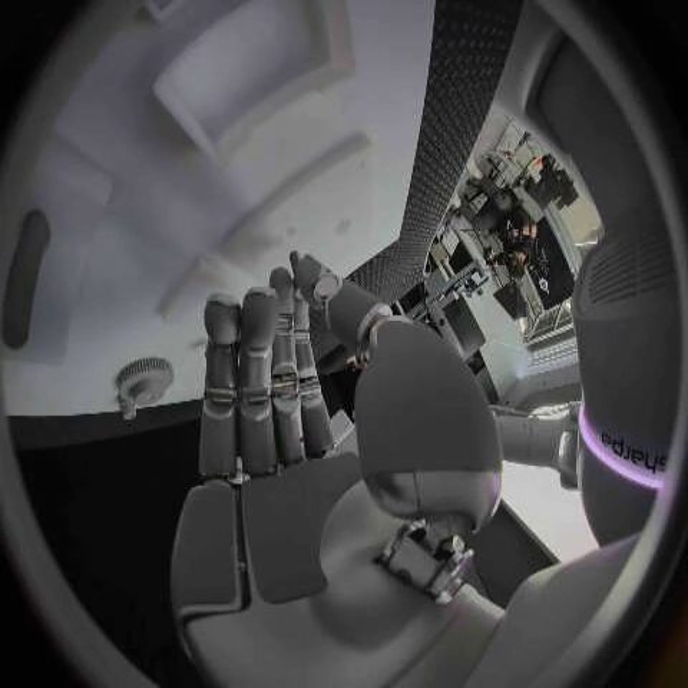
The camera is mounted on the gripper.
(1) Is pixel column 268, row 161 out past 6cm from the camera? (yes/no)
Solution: Yes.
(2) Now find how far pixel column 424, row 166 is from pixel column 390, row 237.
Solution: Approximately 9.2cm.
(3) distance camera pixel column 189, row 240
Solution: Approximately 8.7cm.
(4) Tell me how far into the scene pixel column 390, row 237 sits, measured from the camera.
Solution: Approximately 23.9cm.
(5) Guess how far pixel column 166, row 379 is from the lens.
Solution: Approximately 14.9cm.
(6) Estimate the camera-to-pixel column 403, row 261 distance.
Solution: Approximately 35.5cm.
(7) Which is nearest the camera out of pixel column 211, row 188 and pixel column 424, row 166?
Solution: Pixel column 211, row 188.
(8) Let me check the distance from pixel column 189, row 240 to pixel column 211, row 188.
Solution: Approximately 2.9cm.
